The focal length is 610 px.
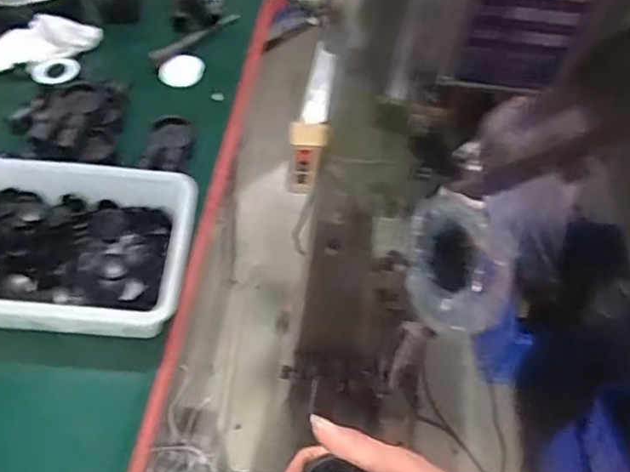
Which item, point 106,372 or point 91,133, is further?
point 91,133

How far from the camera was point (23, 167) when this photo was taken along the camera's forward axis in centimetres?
60.9

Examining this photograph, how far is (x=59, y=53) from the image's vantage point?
0.782 metres

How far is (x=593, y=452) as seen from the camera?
109.0cm

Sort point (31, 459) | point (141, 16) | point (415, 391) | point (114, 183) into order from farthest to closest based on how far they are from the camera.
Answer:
1. point (415, 391)
2. point (141, 16)
3. point (114, 183)
4. point (31, 459)

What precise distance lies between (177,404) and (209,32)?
88.3 centimetres

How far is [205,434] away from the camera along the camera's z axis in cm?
136.7

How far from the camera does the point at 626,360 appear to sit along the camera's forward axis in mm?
1510

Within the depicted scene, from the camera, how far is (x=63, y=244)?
1.996 feet

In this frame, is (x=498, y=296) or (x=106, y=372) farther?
(x=498, y=296)

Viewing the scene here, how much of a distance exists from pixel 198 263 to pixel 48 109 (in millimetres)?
795

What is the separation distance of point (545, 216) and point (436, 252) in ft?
2.535

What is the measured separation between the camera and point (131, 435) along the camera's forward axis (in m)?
0.532

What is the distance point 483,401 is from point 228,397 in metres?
0.603

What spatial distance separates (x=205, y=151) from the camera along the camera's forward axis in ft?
2.354

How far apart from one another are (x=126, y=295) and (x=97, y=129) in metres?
0.215

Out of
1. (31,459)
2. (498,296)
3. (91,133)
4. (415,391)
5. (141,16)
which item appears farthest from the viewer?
(415,391)

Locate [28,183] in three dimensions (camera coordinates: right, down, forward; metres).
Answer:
(-0.293, -0.053, 0.616)

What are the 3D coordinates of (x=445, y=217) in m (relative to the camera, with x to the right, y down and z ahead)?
(0.161, -0.023, 0.776)

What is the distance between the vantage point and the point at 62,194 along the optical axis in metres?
0.626

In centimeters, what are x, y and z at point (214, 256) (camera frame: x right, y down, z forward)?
(-24.2, 5.0, 145.0)

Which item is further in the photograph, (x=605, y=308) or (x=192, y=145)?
(x=605, y=308)

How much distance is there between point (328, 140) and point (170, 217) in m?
0.304
